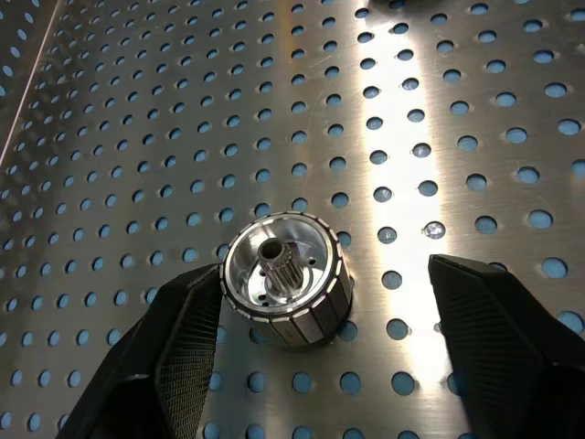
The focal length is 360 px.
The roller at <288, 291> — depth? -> Approx. 102 millimeters.
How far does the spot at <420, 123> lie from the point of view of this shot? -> Approx. 139 millimeters.
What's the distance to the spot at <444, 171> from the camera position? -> Approx. 128 millimeters.
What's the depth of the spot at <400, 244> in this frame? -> Approx. 122 millimeters.
